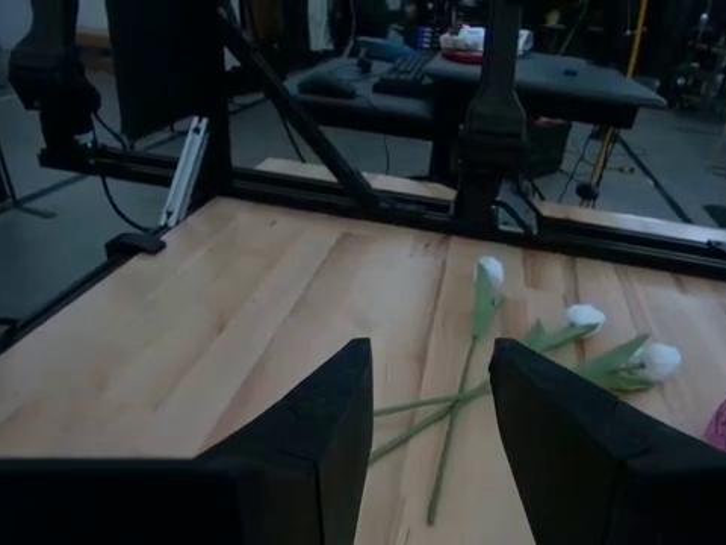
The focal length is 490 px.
What about the green stem at (465, 376), within 0.2 meters of the jaw tips? (yes/no)
=> no
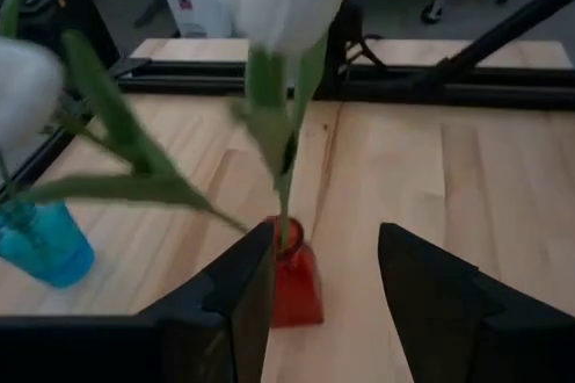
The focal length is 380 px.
What about the red vase at (298, 296), within 0.4 meters of the jaw tips? (yes/no)
=> yes
